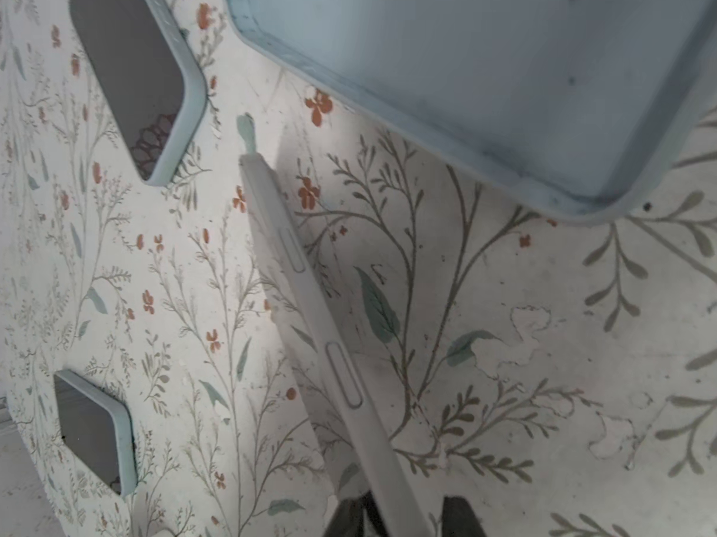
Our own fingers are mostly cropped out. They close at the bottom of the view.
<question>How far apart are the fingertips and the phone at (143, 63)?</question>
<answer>24.7 cm.</answer>
